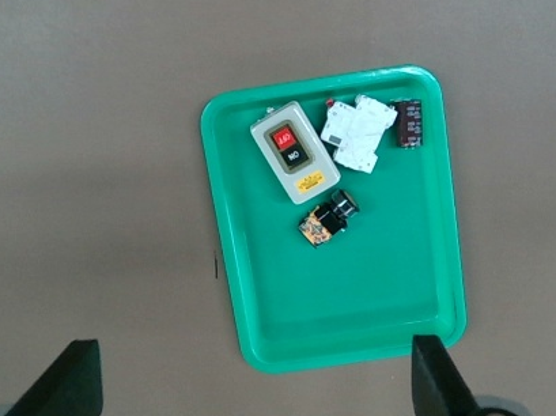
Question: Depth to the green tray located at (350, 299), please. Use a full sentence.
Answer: From where the picture was taken, the green tray located at (350, 299) is about 62.4cm away.

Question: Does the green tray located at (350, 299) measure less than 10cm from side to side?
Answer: no

